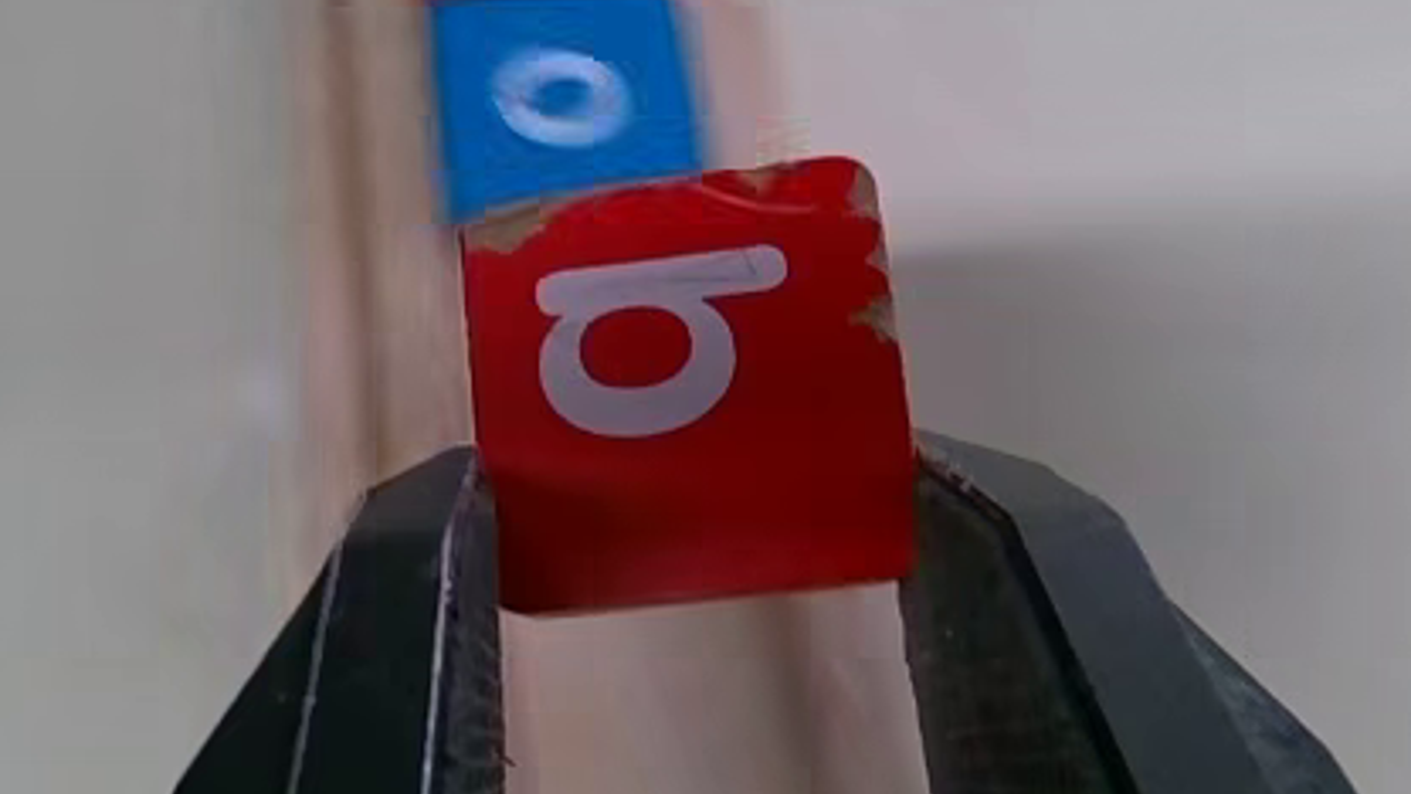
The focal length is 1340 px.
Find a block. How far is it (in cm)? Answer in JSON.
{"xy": [561, 83], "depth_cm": 16.1}
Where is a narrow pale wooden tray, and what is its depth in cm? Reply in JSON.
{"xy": [710, 792], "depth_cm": 13.9}
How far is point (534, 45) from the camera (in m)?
0.163
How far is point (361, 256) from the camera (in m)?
0.159
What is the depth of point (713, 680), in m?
0.143
